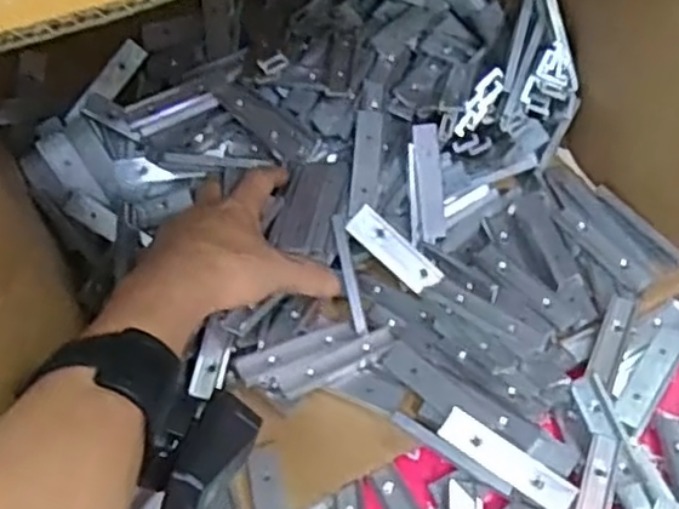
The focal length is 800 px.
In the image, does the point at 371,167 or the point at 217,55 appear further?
the point at 217,55

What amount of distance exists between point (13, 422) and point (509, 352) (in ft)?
0.899

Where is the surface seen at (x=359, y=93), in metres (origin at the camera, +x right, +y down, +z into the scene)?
(0.015, -0.114, 0.568)

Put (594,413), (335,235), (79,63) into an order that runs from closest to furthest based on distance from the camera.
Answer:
(594,413)
(335,235)
(79,63)

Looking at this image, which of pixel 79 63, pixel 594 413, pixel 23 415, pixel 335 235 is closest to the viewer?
pixel 23 415

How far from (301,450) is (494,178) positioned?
23.4 cm

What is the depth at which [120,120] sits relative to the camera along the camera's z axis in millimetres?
601

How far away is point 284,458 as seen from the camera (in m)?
0.461

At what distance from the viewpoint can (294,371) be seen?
0.488m

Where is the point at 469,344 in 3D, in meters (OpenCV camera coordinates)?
(0.080, 0.055, 0.485)

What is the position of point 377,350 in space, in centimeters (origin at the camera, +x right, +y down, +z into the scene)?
(2.4, 6.0, 49.9)

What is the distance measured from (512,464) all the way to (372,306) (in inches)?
5.90

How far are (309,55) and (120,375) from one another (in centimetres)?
32.8

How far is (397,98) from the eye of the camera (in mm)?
564

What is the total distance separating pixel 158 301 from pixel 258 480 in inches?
4.75

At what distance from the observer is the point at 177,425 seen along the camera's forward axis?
1.237 ft

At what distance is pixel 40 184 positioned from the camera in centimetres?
58.3

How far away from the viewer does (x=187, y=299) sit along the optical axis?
41.8cm

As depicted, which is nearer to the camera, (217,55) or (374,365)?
(374,365)

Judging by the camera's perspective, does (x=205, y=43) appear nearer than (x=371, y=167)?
No

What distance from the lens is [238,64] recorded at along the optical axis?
23.85 inches

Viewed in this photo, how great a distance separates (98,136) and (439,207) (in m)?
0.256

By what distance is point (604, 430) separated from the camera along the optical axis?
0.445 meters
